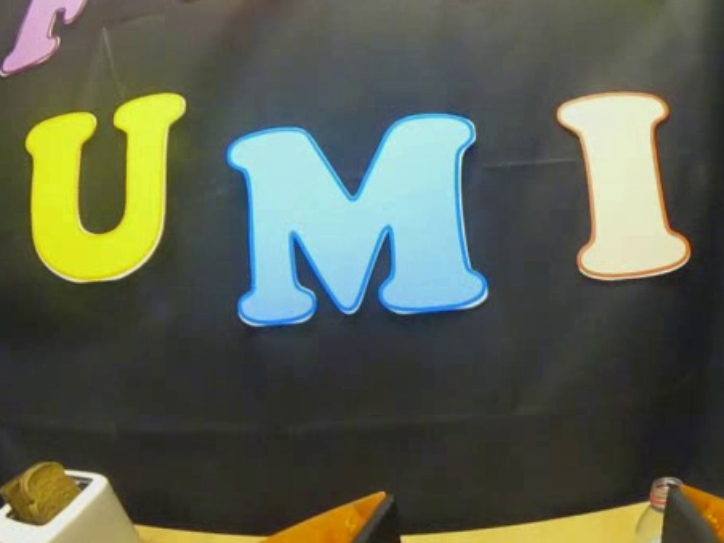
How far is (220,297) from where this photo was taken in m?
0.71

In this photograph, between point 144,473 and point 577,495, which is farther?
point 144,473

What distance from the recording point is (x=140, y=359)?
0.73 metres

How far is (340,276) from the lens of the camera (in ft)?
2.28

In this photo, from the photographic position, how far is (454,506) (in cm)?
66.3

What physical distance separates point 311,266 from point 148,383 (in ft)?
1.08

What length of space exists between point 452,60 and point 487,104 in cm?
9.6

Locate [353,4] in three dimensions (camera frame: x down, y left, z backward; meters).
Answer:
(-0.461, 0.046, -0.700)

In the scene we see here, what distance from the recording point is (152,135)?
715 mm

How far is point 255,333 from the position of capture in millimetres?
705

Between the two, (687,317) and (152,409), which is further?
(152,409)

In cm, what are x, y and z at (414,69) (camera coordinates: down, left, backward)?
(-32.7, -5.7, -68.7)

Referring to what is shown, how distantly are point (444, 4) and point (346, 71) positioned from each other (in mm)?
194

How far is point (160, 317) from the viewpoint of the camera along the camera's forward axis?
72.1cm

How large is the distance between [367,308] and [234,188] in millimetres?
268

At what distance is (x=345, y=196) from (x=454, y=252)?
17.1cm

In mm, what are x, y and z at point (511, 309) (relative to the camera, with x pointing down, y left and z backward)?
(58, -197, -659)

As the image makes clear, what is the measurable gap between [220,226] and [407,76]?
1.158 ft

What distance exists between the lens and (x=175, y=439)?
2.368 feet

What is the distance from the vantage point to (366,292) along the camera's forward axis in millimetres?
688
